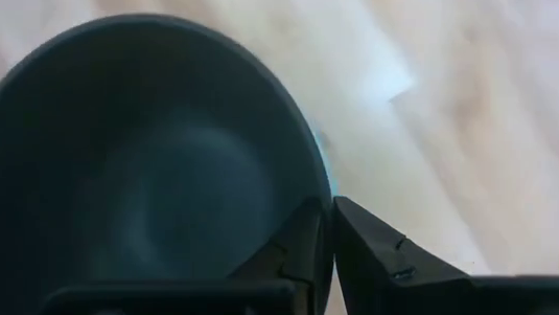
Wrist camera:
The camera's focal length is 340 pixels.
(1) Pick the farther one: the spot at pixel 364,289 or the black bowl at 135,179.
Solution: the black bowl at 135,179
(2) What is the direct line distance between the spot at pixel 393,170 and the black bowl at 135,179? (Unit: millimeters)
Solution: 155mm
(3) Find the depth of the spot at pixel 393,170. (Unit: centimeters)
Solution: 22.2cm
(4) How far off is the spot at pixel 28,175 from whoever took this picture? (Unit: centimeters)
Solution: 14.7cm
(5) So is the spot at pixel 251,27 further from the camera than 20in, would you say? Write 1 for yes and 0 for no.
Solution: 0
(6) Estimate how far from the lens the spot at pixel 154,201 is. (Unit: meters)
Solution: 0.160m
